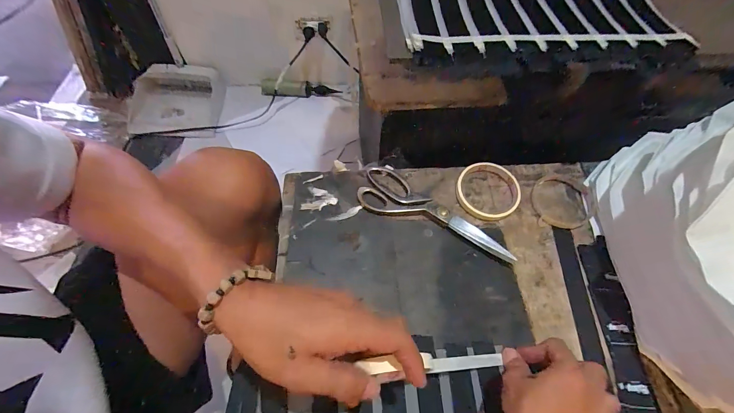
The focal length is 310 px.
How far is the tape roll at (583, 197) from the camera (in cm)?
44.8
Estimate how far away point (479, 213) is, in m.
0.442
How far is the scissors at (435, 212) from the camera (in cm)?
43.8
